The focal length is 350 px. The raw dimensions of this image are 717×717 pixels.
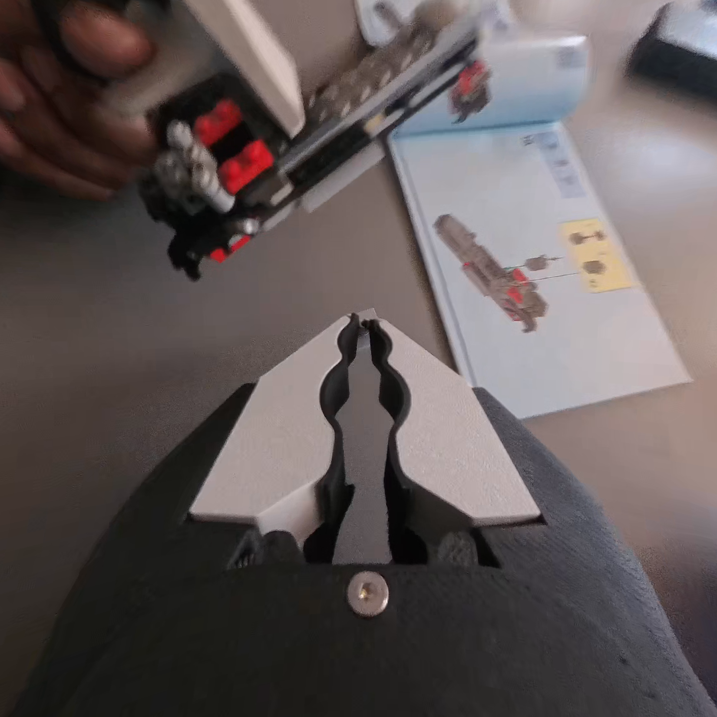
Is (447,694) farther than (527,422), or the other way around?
(527,422)

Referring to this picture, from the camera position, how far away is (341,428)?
0.171 metres

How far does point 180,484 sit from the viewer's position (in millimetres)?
71

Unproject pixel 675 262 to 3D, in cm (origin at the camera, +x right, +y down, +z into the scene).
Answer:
(19.8, -6.0, 21.1)

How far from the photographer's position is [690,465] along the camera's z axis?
0.171m

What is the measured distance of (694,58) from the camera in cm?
25.0

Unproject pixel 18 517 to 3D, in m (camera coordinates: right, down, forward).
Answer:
(-0.142, 0.067, 0.152)

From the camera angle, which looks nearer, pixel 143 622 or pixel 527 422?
pixel 143 622

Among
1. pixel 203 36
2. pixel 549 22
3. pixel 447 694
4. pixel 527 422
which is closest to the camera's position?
pixel 447 694

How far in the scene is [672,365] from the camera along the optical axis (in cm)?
18.7

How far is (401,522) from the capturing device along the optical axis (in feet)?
0.515

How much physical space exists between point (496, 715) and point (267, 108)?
5.80 inches

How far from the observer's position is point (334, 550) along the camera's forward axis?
0.503ft

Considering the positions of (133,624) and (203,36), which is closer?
(133,624)

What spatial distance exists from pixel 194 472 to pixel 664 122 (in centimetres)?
37.5

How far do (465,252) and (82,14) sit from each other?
18.4 centimetres

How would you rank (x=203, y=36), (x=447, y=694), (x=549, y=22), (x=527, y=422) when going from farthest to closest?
1. (x=549, y=22)
2. (x=527, y=422)
3. (x=203, y=36)
4. (x=447, y=694)

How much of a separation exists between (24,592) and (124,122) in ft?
0.642

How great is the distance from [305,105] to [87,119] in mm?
98

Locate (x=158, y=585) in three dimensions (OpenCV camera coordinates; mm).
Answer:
(-31, 35, 56)

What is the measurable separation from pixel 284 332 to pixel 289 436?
111 mm

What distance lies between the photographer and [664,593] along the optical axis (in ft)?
0.500

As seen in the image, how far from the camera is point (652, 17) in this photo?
294 millimetres
